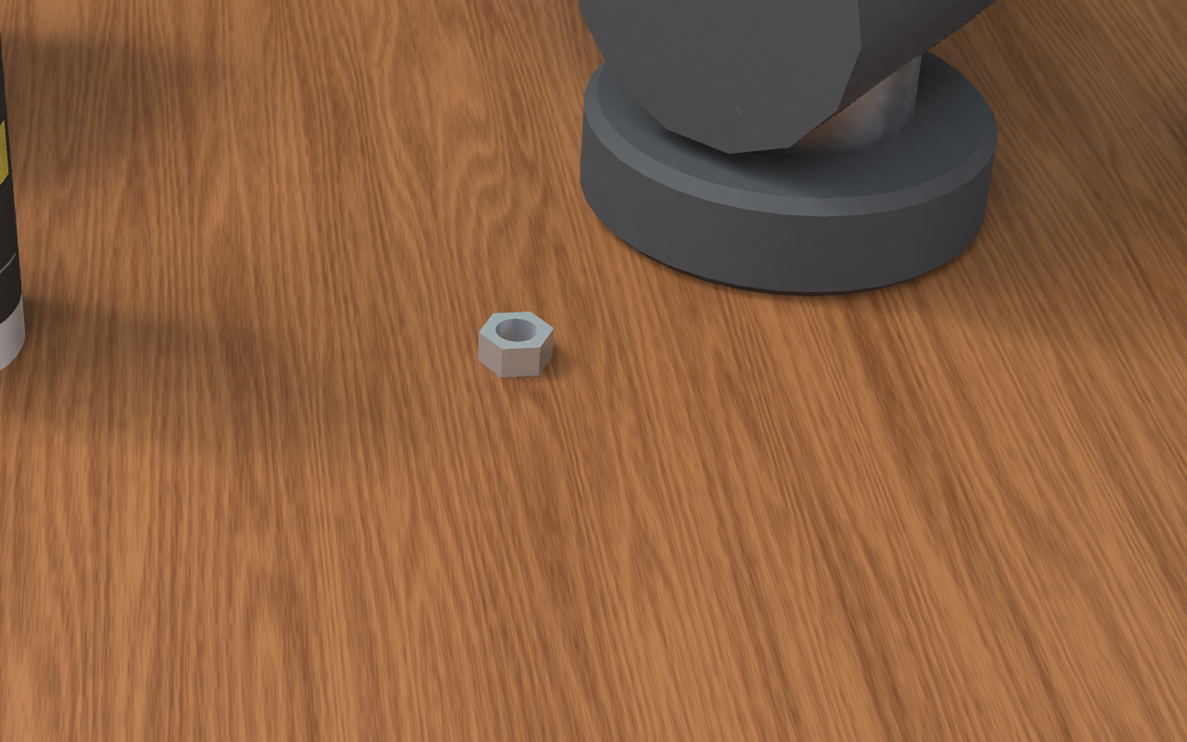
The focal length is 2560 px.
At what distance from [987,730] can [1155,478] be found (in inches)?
4.94

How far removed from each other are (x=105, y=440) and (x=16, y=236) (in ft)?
0.221

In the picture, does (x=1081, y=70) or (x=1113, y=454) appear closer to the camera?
(x=1113, y=454)

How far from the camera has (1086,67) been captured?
36.75 inches

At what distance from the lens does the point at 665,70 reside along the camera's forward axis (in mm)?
778

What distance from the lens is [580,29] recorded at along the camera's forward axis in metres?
0.937

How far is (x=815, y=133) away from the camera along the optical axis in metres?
0.787

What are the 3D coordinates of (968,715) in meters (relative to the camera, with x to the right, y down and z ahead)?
(0.093, 0.085, 0.633)

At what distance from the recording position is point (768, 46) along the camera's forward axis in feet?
2.463

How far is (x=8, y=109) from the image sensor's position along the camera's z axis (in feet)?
2.834

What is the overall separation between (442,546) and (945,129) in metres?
0.238

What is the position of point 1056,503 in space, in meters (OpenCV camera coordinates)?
(0.128, 0.037, 0.709)

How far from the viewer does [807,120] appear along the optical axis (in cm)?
75.4

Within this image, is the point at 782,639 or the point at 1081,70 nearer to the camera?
the point at 782,639

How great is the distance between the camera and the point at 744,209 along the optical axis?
2.536 ft

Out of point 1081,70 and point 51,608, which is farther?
point 1081,70

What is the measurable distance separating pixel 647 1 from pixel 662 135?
0.159ft

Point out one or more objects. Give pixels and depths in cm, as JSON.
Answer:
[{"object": "nut", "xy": [516, 344], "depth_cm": 74.2}]
